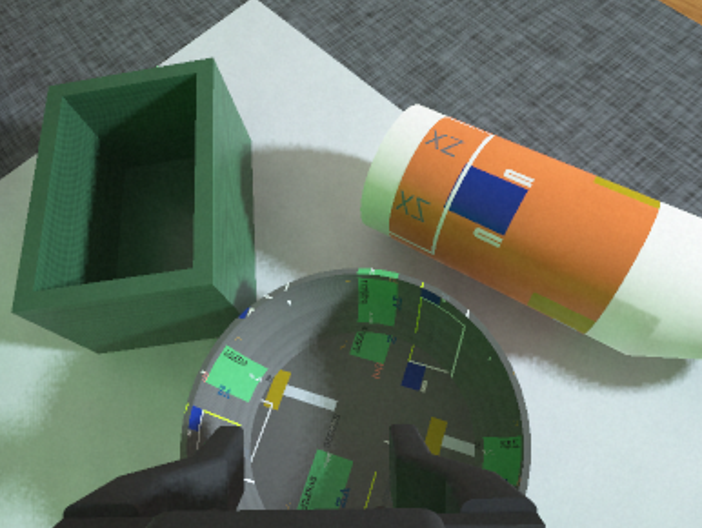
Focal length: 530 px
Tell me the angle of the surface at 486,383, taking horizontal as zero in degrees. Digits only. 70
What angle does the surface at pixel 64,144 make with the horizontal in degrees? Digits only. 88
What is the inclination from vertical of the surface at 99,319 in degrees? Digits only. 0
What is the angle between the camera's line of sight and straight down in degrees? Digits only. 26
